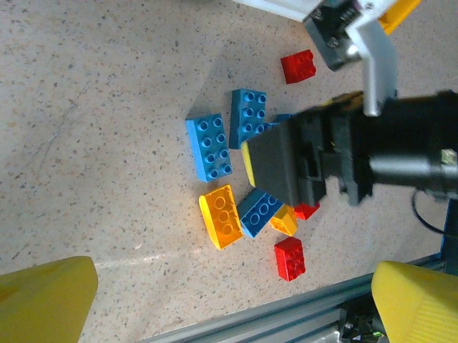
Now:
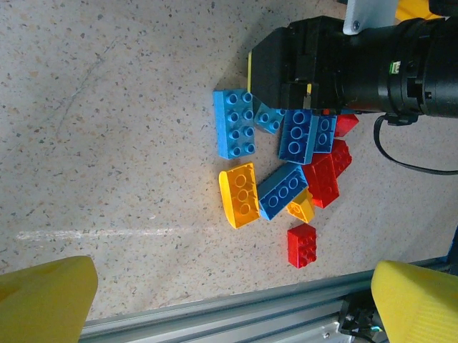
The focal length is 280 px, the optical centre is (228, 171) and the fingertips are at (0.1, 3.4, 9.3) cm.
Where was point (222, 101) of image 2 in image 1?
[194, 129]
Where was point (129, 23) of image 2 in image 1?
[98, 69]
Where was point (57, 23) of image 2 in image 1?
[30, 76]
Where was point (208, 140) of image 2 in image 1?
[185, 168]
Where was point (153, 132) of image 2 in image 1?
[131, 166]
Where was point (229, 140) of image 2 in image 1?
[205, 164]
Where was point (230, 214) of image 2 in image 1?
[213, 235]
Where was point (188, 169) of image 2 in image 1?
[168, 197]
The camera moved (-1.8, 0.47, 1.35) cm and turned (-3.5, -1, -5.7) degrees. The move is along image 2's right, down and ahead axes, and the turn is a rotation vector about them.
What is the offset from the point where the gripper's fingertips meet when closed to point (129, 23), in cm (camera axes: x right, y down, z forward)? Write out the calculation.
In image 1: (98, 69)
Lens distortion: small
Corrected for the turn = (98, 69) rotated by (3.5, 1, 5.7) degrees = (112, 38)
Disparity in x = 112 − 129 = -17 px
Pixels from centre = 112 − 228 = -116 px
Depth = (focal length × move right − pixels from centre × move ahead) ÷ disparity = (280 × (-1.8) − (-116) × 1.35) ÷ (-17) = (-504 − (-156.6)) ÷ (-17) = -347.4 ÷ (-17) = 20.4 cm
Right of the camera ≈ -7.4 cm
Down from the camera ≈ -10.9 cm
Offset = (right, down, depth) − fingertips = (-7.4, -10.9, 20.4) − (0.1, 3.4, 9.3) = (-7.5, -14.3, 11.1) cm
Between the fingers? no
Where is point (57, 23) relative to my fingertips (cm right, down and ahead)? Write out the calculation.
In image 1: (30, 76)
Lens distortion: small, but the point shifts too little to triangulate reliably
Depth ≈ 19.1 cm
Right of the camera ≈ -11.9 cm
Down from the camera ≈ -10.3 cm
Offset = (right, down, depth) − fingertips = (-11.9, -10.3, 19.1) − (0.1, 3.4, 9.3) = (-12.0, -13.7, 9.8) cm
Between the fingers? no
